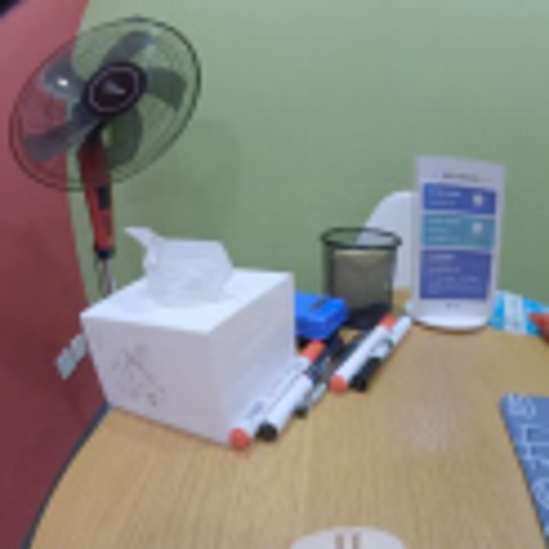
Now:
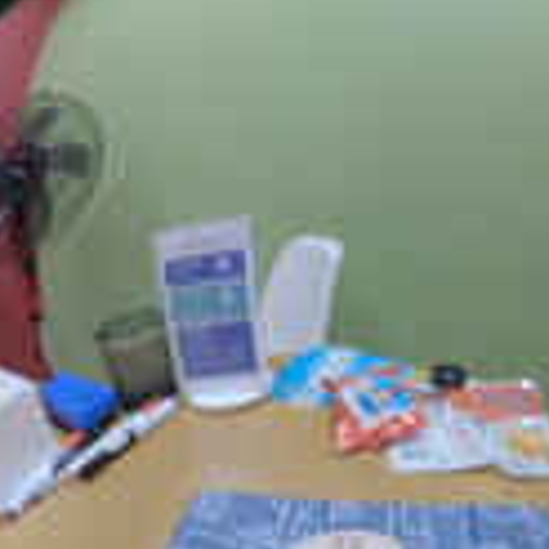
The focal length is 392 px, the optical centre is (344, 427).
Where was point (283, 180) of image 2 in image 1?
[372, 137]
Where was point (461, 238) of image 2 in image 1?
[530, 208]
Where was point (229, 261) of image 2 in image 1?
[484, 198]
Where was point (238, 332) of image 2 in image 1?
[480, 262]
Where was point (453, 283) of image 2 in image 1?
[520, 248]
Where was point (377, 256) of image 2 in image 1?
hidden
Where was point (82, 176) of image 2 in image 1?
[175, 105]
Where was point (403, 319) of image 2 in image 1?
hidden
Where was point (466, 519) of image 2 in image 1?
out of view
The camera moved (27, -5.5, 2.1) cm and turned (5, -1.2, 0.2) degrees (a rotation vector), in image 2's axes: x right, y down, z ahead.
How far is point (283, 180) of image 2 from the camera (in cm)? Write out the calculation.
In image 1: (372, 137)
Lens distortion: too large to triangulate
Depth by eye ≈ 94.0 cm
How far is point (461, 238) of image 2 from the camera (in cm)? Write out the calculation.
In image 1: (530, 208)
Lens distortion: too large to triangulate
Depth by eye ≈ 102.9 cm
